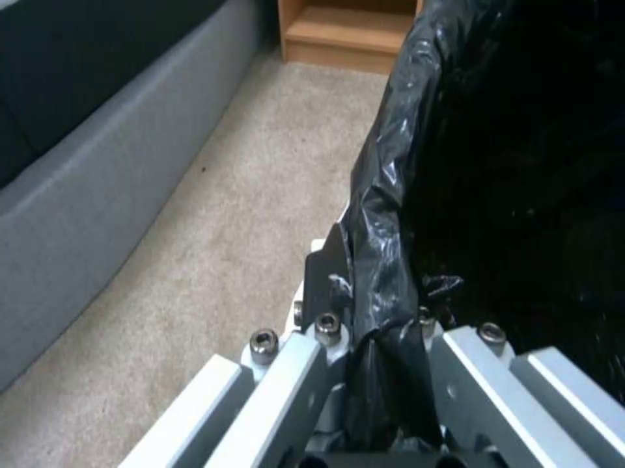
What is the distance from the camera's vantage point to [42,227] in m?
0.42

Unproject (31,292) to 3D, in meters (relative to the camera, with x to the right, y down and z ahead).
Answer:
(-0.379, 0.055, 0.422)

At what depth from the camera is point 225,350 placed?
1.484ft

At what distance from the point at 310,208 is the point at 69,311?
40.7 cm

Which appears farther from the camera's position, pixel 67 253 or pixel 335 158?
pixel 335 158

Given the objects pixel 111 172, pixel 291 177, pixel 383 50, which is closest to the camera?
pixel 111 172

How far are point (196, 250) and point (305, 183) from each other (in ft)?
0.77

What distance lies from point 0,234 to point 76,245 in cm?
8.9

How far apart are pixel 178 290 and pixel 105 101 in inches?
9.90

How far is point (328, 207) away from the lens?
611mm

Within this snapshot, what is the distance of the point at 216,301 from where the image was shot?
0.50 meters

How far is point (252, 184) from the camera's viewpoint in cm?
65.4

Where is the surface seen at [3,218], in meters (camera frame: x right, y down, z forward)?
(-0.373, -0.018, 0.378)

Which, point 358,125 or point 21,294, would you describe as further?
point 358,125

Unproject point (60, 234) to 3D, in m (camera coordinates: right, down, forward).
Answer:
(-0.352, -0.004, 0.437)

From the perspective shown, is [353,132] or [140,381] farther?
[353,132]

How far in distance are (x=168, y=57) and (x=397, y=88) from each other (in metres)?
0.60

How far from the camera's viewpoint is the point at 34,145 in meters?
0.41

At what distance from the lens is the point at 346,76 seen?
0.91 metres

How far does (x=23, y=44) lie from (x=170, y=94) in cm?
23.5

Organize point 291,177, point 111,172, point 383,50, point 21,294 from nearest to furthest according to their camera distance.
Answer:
point 21,294
point 111,172
point 291,177
point 383,50

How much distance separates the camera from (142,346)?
459 mm

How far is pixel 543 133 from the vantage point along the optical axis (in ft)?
0.56
